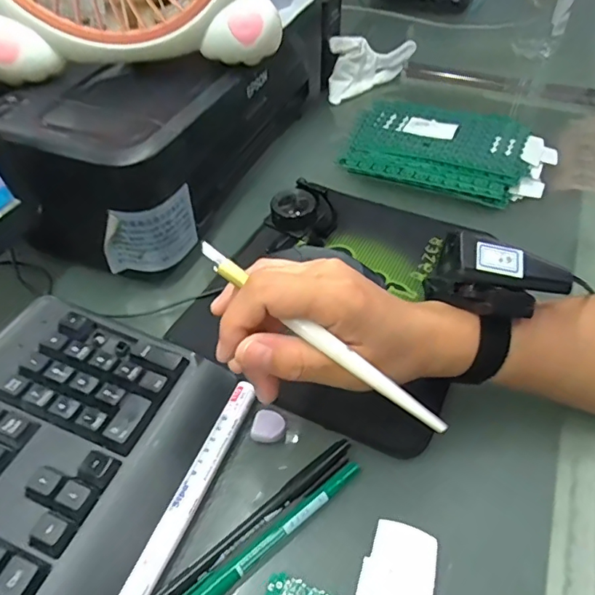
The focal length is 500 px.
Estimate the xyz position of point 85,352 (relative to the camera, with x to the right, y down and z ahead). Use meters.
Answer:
(-0.143, 0.037, 0.337)

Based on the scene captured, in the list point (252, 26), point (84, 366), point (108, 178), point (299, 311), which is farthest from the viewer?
point (252, 26)

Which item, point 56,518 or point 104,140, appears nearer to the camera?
point 56,518

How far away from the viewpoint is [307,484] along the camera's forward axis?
300mm

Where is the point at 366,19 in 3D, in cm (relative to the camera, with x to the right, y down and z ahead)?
(13.3, -53.4, 95.9)

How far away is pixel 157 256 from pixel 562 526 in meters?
0.342

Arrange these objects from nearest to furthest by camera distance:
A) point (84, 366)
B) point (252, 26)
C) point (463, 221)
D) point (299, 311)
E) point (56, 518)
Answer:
point (299, 311), point (56, 518), point (84, 366), point (252, 26), point (463, 221)

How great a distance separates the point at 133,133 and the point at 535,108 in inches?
21.70

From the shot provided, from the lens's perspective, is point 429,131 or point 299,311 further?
point 429,131

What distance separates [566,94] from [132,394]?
691 mm

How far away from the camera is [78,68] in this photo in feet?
1.402

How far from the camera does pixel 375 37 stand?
0.979 m

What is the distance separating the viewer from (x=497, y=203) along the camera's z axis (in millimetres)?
499

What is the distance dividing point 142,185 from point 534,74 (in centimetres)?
70.0

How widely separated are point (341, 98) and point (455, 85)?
197 mm

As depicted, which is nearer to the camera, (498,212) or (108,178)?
(108,178)

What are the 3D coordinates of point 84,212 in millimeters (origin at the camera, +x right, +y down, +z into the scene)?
(-169, -68, 396)

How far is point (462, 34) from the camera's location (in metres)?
0.852

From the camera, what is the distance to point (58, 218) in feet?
1.356

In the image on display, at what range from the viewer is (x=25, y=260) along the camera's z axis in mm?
454

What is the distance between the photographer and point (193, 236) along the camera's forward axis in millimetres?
439

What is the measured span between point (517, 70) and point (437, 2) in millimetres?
237

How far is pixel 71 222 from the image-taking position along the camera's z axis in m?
0.413
